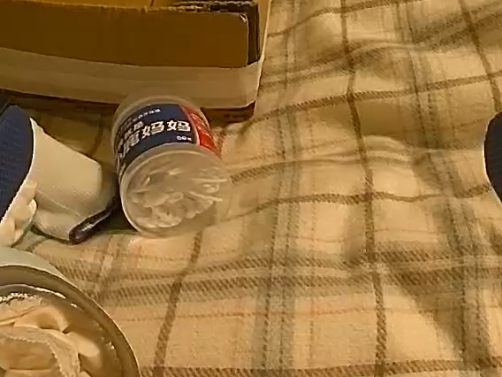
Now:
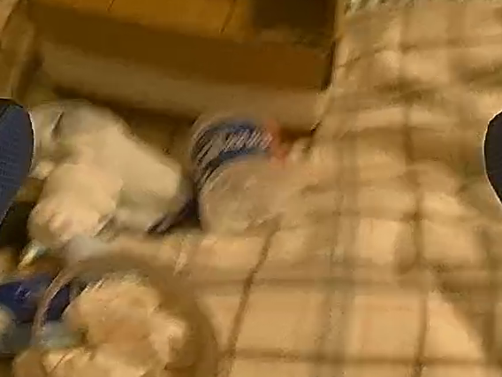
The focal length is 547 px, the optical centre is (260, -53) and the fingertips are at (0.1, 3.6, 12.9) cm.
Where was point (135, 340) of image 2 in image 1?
[42, 365]
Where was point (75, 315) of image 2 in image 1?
out of view
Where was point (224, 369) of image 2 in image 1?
out of view
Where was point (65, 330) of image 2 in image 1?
out of view
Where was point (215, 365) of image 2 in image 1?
out of view
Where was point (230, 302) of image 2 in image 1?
[157, 312]
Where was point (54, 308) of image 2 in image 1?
out of view
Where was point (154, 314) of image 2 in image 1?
[62, 334]
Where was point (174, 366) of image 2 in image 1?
out of view
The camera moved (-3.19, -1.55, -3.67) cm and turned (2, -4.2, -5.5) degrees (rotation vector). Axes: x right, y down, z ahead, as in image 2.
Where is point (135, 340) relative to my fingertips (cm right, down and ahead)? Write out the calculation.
Same point in image 1: (42, 365)
Lens distortion: too large to triangulate
Estimated depth ≈ 19.2 cm
Right of the camera ≈ -5.6 cm
Down from the camera ≈ 17.4 cm
Offset = (right, down, depth) - fingertips = (-5.6, 17.4, 19.2) - (0.1, 3.6, 12.9) = (-5.7, 13.8, 6.3) cm
Is that point where the fingertips would close? no
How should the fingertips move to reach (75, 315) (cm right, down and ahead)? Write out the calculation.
Same point in image 1: out of view, so can't triangulate
Estimated depth ≈ 19.3 cm
Right of the camera ≈ -8.3 cm
Down from the camera ≈ 16.4 cm
Offset = (right, down, depth) - fingertips = (-8.3, 16.4, 19.3) - (0.1, 3.6, 12.9) = (-8.4, 12.8, 6.4) cm
Is that point where the fingertips would close? no
